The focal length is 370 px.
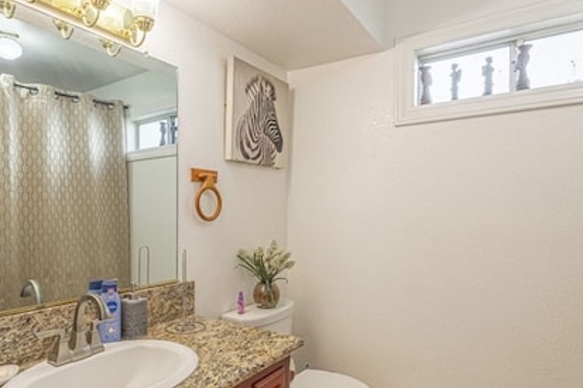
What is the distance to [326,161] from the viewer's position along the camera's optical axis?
2.17m

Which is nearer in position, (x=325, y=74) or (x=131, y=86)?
(x=131, y=86)

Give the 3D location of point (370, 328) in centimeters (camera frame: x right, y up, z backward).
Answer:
(42, -73, -198)

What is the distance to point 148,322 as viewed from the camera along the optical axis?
1380 millimetres

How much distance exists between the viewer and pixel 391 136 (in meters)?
1.98

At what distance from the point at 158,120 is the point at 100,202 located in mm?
407

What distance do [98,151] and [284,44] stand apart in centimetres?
111

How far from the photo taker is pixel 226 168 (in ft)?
6.06

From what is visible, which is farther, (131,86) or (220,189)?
(220,189)

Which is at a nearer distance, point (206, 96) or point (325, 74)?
point (206, 96)

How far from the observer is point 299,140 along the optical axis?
7.45 feet

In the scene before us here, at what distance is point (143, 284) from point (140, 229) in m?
0.22

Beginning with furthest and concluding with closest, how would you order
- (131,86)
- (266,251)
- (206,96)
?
(266,251)
(206,96)
(131,86)

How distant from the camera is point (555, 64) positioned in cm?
171

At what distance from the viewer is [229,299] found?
1.82 metres

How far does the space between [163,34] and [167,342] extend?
3.91 feet

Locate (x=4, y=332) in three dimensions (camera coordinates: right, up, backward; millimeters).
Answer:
(-798, -385, -974)

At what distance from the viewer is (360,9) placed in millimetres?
1754

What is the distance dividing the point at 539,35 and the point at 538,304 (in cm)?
120

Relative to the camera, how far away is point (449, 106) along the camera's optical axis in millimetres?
1830

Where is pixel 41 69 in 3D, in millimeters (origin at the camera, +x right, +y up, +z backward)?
(-787, 388, -1153)

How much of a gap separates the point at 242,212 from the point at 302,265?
549 millimetres

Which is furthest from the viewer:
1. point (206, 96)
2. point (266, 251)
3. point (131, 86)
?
point (266, 251)
